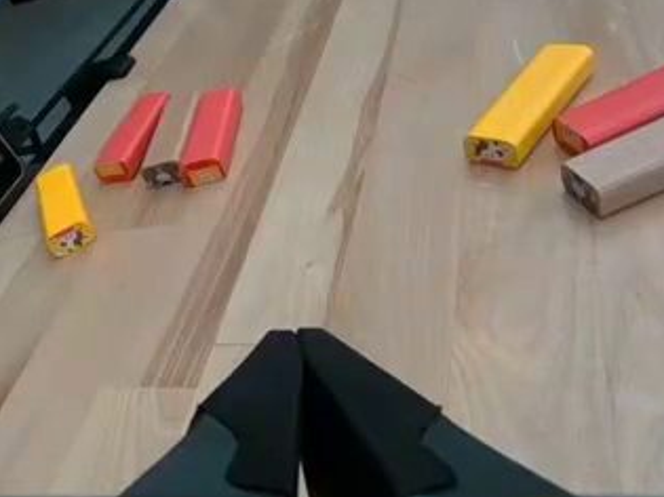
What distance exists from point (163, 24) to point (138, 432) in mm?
416

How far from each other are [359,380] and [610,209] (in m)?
0.202

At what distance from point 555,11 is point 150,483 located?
1.248 feet

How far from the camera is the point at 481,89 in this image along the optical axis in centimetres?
34.9

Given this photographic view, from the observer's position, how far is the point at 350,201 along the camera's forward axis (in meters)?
0.313

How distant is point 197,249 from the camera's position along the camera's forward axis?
319 mm

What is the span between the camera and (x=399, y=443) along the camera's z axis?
0.069 metres

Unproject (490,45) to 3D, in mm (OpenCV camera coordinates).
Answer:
(83, -109, 377)

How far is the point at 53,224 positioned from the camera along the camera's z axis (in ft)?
1.132

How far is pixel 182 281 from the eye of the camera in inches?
11.99

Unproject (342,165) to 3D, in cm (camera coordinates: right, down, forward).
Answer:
(0.4, -4.0, 33.4)

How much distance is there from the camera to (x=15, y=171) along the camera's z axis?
0.410m

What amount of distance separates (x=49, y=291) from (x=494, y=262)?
0.694 feet

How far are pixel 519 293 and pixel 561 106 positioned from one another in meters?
0.109

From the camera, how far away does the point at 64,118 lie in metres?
0.495

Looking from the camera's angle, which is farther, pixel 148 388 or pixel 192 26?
pixel 192 26

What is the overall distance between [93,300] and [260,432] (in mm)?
265

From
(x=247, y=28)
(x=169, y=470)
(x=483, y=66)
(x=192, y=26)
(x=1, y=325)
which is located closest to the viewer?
(x=169, y=470)

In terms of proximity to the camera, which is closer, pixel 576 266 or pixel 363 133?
pixel 576 266

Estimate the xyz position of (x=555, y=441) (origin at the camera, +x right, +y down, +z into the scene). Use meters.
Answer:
(0.062, 0.055, 0.205)

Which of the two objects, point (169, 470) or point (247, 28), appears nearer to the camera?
point (169, 470)

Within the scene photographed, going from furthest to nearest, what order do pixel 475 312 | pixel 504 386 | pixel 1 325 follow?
pixel 1 325, pixel 475 312, pixel 504 386

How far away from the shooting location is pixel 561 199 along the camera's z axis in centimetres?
27.7
